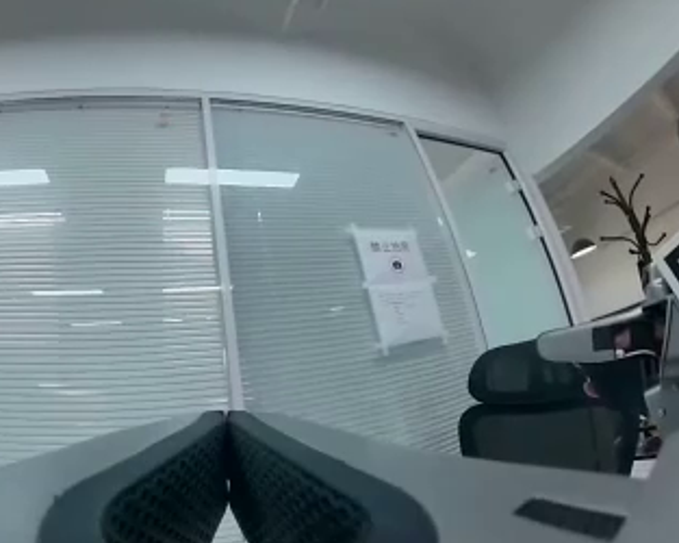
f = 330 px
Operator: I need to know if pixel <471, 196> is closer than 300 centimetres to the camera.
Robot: yes
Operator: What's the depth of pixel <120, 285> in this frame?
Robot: roughly 80.8 centimetres
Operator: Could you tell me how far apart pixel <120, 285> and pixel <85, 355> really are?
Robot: roughly 23.0 centimetres
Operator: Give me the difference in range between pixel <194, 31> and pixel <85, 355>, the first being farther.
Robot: roughly 64.5 centimetres
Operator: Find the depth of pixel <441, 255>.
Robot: roughly 149.2 centimetres
